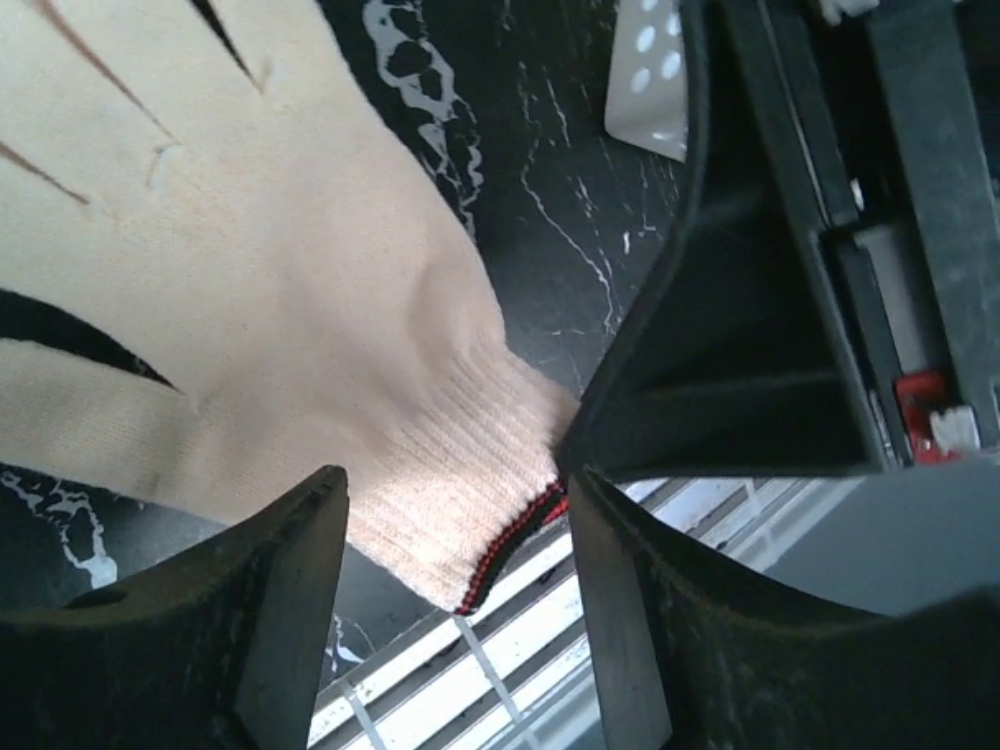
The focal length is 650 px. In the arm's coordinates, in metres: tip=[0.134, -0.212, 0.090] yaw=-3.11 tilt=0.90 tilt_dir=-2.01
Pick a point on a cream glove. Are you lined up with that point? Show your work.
Cream glove: at (229, 215)
Spot straight below the gripper: (379, 451)
Gap right in the image ≈ -0.036 m
Gap up in the image ≈ 0.068 m
Image right, in the arm's axes = (cos(yaw), sin(yaw)) = (cos(-3.11), sin(-3.11)) = (-1.000, -0.032)
Image up, in the arm's axes = (-sin(yaw), cos(yaw)) = (0.032, -1.000)
Move = gap right · image right + gap up · image up = -0.036 · (-1.000, -0.032) + 0.068 · (0.032, -1.000) = (0.038, -0.067) m
Goal = tip + move = (0.134, -0.212) + (0.038, -0.067) = (0.172, -0.279) m
Distance to move = √(0.038² + (-0.067)²) = 0.077 m
Lined up (within 0.02 m)? 0.077 ≥ 0.02, so no
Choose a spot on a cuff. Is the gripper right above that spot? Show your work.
Cuff: at (463, 487)
Spot straight below the gripper: (379, 451)
Gap right in the image ≈ 0.021 m
Gap up in the image ≈ -0.010 m
Image right, in the arm's axes = (cos(yaw), sin(yaw)) = (cos(-3.11), sin(-3.11)) = (-1.000, -0.032)
Image up, in the arm's axes = (-sin(yaw), cos(yaw)) = (0.032, -1.000)
Move = gap right · image right + gap up · image up = 0.021 · (-1.000, -0.032) + (-0.010) · (0.032, -1.000) = (-0.021, 0.009) m
Goal = tip + move = (0.134, -0.212) + (-0.021, 0.009) = (0.113, -0.203) m
Distance to move = √((-0.021)² + 0.009²) = 0.023 m
Lined up (within 0.02 m)? 0.023 ≥ 0.02, so no
